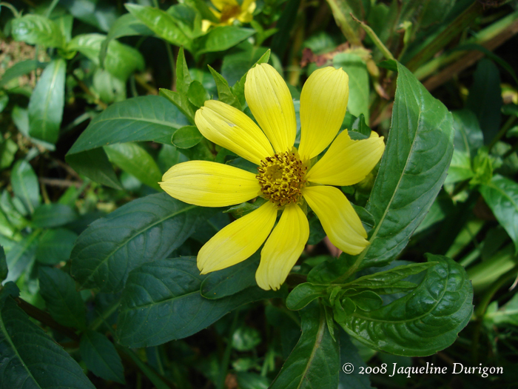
[request] Give me the range from the camera to the curved petal @ (x=209, y=184). Give it in cm.
[reply] 10.7
[request] how far is the narrow lance-shaped leaf @ (x=133, y=239) from the serrated green leaf @ (x=408, y=168) in real life
Give it in cm.
[reply] 6.6
[request] Please tell me the depth of the yellow flower @ (x=277, y=173) as seen from the camera. Give it in cm.
[reply] 11.2
[request] How far does the narrow lance-shaped leaf @ (x=133, y=239) lie from the point of view of this shot, in cm?
[reply] 11.7
[request] Can you tell how far the yellow disc floret @ (x=282, y=178) is from the camera, in cm?
[reply] 10.9
